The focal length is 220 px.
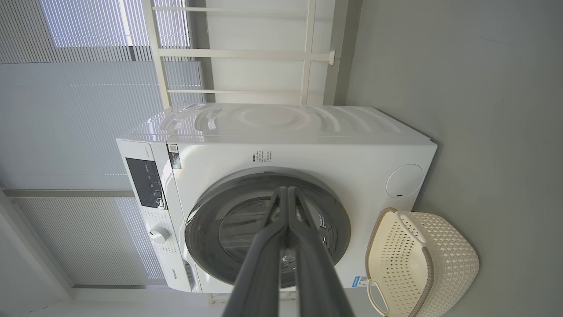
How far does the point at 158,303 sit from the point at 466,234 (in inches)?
92.44

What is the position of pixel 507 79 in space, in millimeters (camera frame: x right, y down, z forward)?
(412, -143, 372)

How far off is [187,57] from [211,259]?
98.0 cm

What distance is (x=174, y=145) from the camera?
1.589ft

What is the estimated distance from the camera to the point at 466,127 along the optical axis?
1.526 ft

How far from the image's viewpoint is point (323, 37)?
1.12 m

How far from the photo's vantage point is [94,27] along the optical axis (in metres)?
1.05

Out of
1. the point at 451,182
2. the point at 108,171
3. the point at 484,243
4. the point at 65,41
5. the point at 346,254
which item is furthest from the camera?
the point at 108,171

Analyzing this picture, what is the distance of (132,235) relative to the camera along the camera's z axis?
1672 mm

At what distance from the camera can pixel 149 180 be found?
1.754ft

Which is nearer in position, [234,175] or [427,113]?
[234,175]

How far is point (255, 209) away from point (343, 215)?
0.760 feet

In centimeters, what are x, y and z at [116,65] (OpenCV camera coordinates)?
(-88.0, -49.6, 113.4)

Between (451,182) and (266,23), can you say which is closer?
(451,182)

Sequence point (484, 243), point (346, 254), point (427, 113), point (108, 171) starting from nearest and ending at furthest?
point (484, 243) < point (427, 113) < point (346, 254) < point (108, 171)

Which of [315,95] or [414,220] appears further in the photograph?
[315,95]

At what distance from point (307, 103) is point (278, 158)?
810 millimetres

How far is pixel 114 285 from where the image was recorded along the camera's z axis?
193.9 centimetres

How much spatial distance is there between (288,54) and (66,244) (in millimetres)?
2261

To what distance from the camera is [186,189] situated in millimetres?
538

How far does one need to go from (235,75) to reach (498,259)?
118.5 cm

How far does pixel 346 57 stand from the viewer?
1068 mm

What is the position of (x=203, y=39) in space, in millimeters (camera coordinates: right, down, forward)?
(-388, -600, 1089)
